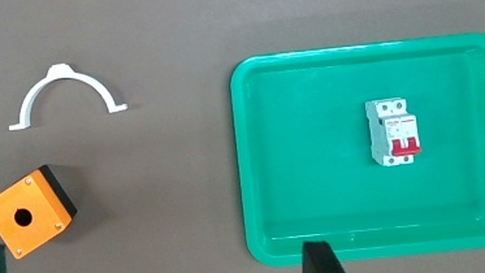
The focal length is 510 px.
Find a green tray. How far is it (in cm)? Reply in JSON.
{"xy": [312, 183], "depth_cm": 64.6}
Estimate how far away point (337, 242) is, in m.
0.64
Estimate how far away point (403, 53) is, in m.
0.62
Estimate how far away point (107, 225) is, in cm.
65.9
